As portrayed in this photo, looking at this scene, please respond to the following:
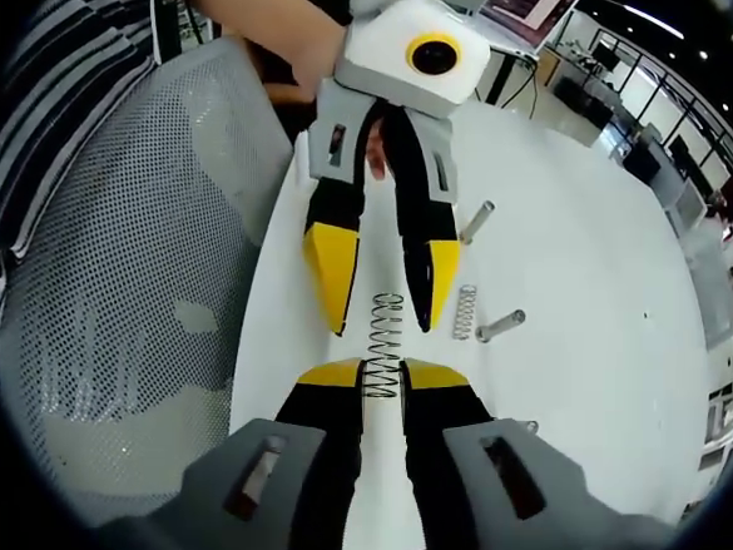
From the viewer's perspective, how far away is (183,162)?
16.4 centimetres

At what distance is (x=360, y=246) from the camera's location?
250mm

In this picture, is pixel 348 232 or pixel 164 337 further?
pixel 164 337

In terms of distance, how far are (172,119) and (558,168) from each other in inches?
24.51

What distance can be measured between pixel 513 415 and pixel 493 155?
1.260 ft

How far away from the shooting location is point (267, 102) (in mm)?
241

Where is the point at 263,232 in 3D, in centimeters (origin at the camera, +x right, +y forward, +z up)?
(-11.2, 27.2, 4.5)

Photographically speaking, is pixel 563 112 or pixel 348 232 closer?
pixel 348 232

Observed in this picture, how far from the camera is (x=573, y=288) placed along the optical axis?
267 millimetres

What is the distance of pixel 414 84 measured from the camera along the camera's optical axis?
0.113 m

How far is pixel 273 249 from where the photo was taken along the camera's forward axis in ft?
0.771

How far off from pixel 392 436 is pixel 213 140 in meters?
0.286

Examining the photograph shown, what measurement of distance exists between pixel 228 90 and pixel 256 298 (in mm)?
199

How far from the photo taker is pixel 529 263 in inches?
10.74

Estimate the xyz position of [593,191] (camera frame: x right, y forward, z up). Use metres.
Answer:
(0.505, 0.407, 0.176)

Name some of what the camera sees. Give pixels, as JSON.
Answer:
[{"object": "open laptop", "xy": [531, 4]}, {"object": "mesh office chair", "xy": [125, 281]}]

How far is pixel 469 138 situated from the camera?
0.389 meters

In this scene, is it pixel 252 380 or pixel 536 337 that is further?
pixel 536 337
